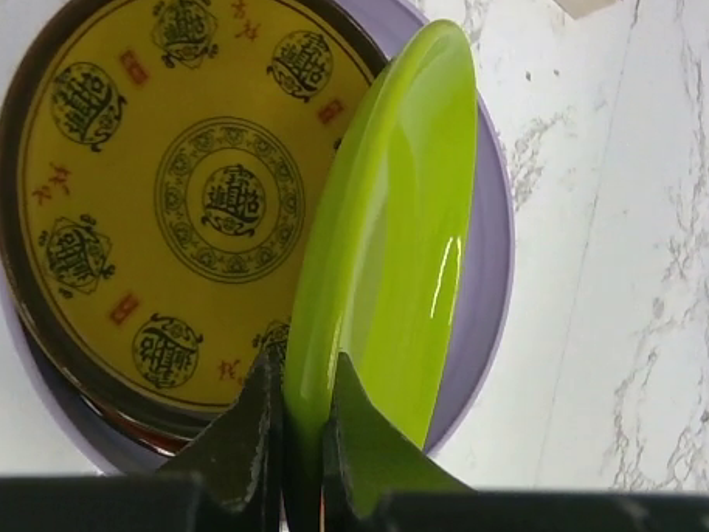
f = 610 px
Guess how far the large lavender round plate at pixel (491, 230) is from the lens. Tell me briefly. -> Looks like 27 cm.
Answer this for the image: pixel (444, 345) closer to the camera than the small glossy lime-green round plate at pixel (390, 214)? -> no
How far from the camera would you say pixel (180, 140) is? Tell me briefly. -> Around 18 cm.
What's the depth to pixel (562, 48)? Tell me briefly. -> Close to 33 cm.
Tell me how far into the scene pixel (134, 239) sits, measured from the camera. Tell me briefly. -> Depth: 18 cm.
